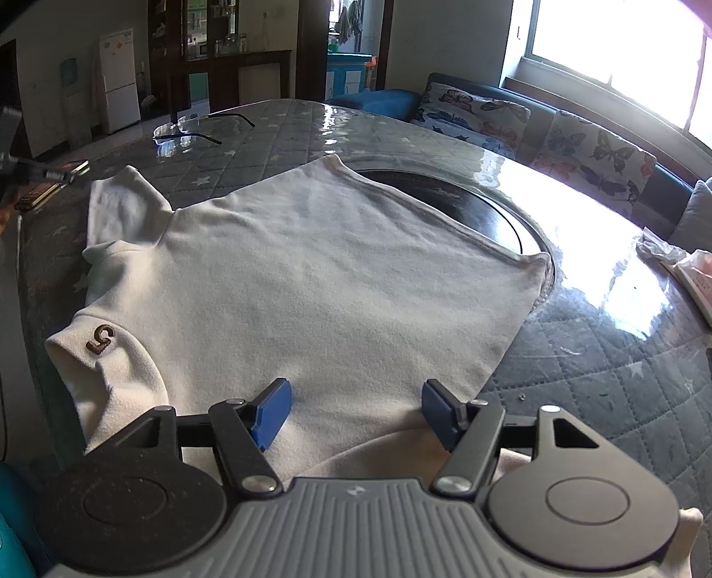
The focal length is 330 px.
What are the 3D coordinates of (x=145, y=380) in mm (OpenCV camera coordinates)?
(-112, 38, 147)

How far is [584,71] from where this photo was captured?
1509 mm

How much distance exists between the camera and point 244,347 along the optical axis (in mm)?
173

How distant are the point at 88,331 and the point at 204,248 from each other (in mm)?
110

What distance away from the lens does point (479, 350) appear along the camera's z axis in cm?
18.3

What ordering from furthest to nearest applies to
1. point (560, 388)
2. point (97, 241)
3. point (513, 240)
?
point (513, 240), point (97, 241), point (560, 388)

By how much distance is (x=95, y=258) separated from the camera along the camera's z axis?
20.6cm

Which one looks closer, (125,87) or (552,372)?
(552,372)

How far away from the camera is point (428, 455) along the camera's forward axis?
0.135 metres

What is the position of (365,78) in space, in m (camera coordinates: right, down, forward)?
(0.091, -2.599, 3.062)

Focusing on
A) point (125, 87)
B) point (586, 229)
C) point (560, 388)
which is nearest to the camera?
point (560, 388)

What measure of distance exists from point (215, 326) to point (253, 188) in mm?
175

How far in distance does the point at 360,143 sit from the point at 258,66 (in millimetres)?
2802

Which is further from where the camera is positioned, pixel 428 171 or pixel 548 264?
pixel 428 171

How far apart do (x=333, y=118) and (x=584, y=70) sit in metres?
2.415

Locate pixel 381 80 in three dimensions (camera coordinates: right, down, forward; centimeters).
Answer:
(16.7, -156.3, 185.8)

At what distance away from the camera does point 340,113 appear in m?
0.591

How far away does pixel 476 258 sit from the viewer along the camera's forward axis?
258mm

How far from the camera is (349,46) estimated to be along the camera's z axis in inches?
122.75

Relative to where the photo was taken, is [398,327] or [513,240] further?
[513,240]

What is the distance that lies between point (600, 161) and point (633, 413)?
1.673m

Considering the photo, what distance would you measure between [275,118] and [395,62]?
1.789 metres

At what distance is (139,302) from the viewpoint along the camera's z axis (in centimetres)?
18.6
